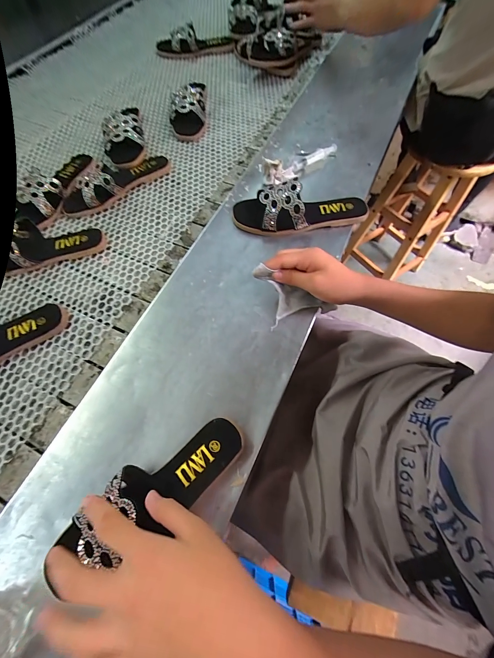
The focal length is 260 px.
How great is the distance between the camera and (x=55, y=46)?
0.86 m

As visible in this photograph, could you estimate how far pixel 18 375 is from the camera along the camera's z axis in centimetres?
40.5

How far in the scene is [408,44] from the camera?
0.64 m

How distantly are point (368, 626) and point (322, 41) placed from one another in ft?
4.45

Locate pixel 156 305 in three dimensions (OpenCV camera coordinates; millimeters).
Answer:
(-142, -38, 413)

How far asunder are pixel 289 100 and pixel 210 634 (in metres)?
0.98

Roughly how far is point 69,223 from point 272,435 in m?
0.57

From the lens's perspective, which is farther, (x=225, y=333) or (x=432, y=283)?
(x=432, y=283)

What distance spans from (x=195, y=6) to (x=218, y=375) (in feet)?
4.36

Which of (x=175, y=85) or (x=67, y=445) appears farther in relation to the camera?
(x=175, y=85)

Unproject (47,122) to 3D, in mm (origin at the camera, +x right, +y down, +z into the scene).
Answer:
(-520, -539, 685)

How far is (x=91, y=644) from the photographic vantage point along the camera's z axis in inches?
7.40

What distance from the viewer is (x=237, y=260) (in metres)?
0.46

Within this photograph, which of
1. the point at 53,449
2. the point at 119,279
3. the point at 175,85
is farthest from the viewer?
the point at 175,85

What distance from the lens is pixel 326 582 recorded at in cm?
37.2

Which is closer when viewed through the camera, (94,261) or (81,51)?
(94,261)

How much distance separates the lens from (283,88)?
719 millimetres

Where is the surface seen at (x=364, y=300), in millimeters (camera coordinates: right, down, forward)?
(170, -42, 380)

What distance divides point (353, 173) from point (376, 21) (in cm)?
26.5

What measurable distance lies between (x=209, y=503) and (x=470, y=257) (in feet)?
5.47

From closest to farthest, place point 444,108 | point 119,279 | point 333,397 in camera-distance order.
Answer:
point 333,397
point 119,279
point 444,108

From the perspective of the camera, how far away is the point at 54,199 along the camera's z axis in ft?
1.73

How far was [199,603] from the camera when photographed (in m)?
0.18
